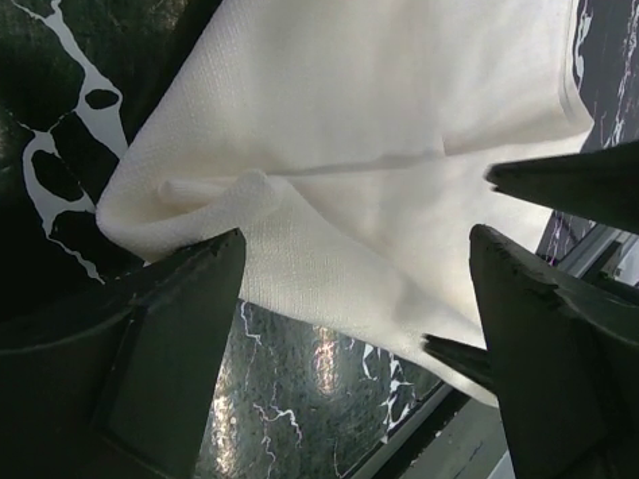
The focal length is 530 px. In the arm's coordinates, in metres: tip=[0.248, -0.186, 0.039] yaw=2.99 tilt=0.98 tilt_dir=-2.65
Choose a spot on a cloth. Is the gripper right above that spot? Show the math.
Cloth: at (382, 55)
Going straight down, the gripper lands at: (296, 214)
Error right in the picture ≈ 0.049 m
Error up in the picture ≈ 0.043 m
Picture right, in the arm's axes = (cos(yaw), sin(yaw)) = (cos(2.99), sin(2.99)) = (-0.989, 0.151)
Picture up, in the arm's axes = (-sin(yaw), cos(yaw)) = (-0.151, -0.989)
Move = error right × picture right + error up × picture up = 0.049 × (-0.989, 0.151) + 0.043 × (-0.151, -0.989) = (-0.055, -0.035) m
Goal = tip + move = (0.248, -0.186) + (-0.055, -0.035) = (0.193, -0.221) m
Distance to move = √((-0.055)² + (-0.035)²) = 0.065 m
Lined up (within 0.02 m)? 0.065 ≥ 0.02, so no
